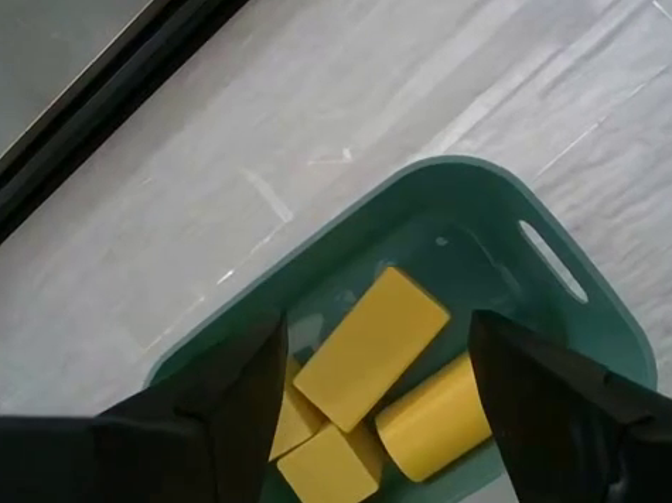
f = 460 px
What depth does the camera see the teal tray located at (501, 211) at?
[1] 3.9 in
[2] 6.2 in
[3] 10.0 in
[2]
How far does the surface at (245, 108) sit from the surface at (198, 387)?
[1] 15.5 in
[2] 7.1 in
[2]
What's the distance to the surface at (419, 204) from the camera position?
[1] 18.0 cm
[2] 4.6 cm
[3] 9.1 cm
[1]
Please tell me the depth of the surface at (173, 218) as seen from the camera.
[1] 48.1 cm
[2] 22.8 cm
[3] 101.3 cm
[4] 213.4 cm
[2]
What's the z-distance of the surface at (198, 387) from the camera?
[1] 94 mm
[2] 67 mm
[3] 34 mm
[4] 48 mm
[2]
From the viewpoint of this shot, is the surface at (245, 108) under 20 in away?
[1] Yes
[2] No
[1]
